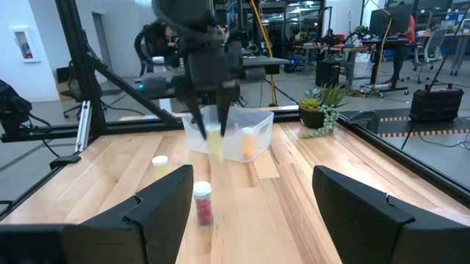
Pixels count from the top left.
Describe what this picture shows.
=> A wooden table in a workshop-like room holds a clear plastic bin, small bottles and a green plant, with a blurry dark robot arm over it and black gripper fingers in the foreground.
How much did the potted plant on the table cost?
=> Can't tell from the photo.
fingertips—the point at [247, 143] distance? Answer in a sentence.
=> The point at [247, 143] is located 39.7 cm from the end effector's fingertips.
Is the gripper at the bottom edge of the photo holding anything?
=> No, it looks open and empty.
